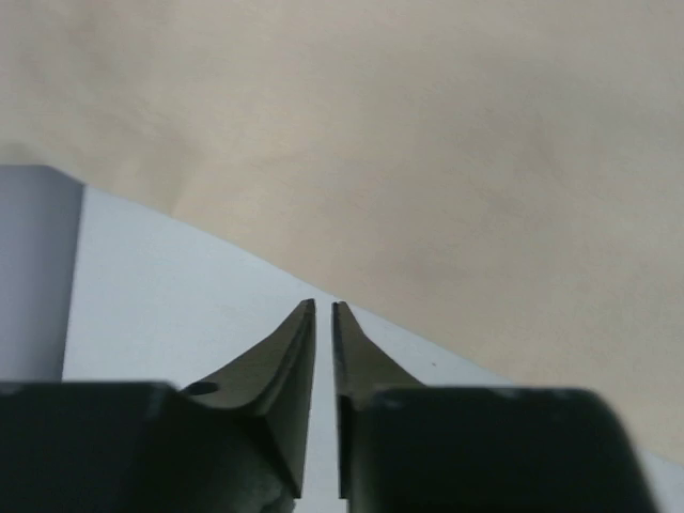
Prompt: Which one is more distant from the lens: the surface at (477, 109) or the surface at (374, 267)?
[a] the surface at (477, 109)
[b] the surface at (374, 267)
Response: [b] the surface at (374, 267)

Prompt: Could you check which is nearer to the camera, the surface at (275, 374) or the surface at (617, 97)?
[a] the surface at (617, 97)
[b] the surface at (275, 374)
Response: [b] the surface at (275, 374)

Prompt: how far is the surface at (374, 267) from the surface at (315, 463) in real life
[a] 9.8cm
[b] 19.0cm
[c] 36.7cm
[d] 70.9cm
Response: [b] 19.0cm

